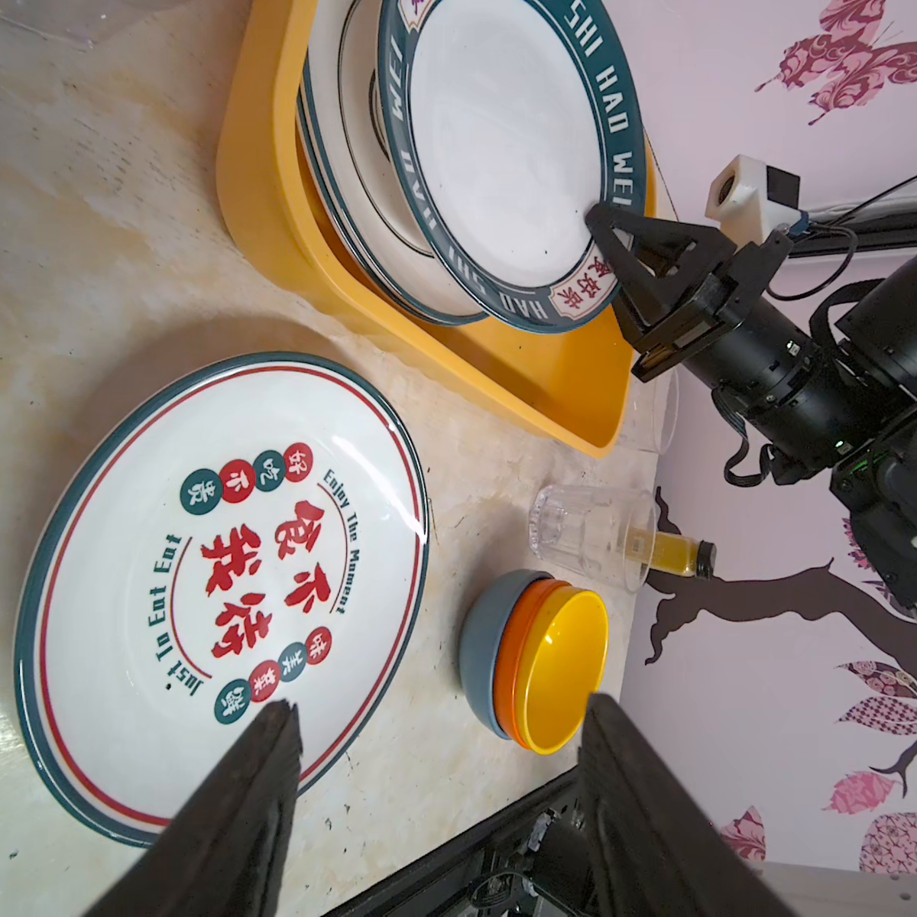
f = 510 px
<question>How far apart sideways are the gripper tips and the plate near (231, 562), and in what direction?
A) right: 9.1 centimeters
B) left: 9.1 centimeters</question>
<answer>B</answer>
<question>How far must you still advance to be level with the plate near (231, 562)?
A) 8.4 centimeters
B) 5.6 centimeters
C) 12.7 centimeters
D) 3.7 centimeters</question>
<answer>C</answer>
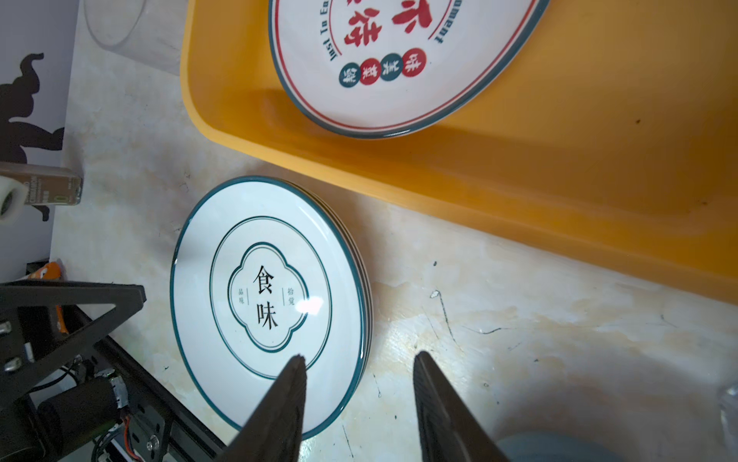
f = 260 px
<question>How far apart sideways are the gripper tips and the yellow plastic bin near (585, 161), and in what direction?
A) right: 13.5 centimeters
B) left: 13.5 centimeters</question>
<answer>A</answer>
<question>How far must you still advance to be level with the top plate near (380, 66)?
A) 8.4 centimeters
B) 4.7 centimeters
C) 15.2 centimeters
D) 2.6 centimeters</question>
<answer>C</answer>
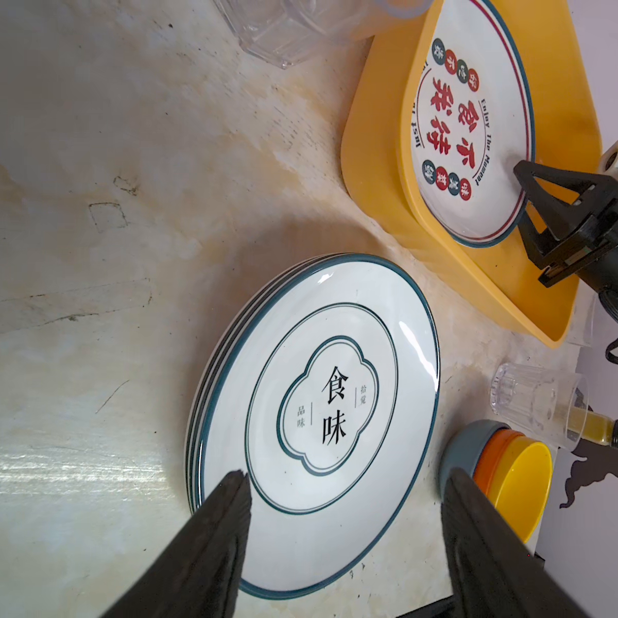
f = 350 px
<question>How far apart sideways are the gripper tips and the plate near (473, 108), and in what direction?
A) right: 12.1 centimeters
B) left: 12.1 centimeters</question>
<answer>A</answer>
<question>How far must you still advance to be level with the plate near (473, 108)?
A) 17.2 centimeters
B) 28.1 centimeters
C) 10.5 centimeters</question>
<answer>B</answer>
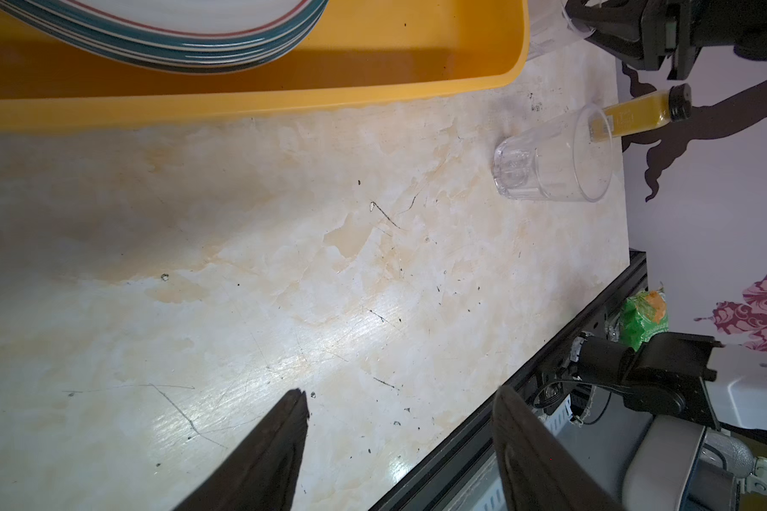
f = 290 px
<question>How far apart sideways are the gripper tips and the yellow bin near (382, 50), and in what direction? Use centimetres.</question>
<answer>left: 0.8 centimeters</answer>
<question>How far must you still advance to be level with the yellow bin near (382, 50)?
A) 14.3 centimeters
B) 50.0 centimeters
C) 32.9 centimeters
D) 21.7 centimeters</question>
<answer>D</answer>
